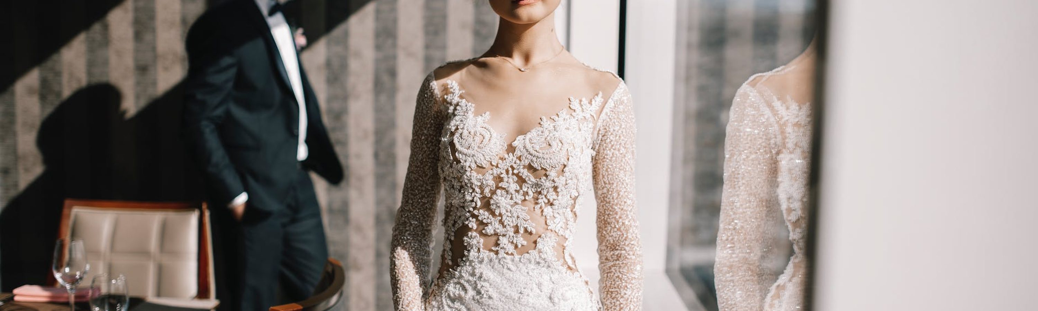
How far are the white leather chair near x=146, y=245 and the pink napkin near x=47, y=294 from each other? Roughly 0.65 m.
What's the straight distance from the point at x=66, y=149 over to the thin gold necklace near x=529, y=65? Roughly 2.95 m.
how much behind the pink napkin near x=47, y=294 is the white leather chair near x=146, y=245 Roughly 0.65 m.
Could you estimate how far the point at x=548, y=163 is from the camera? Roughly 1.50 m.
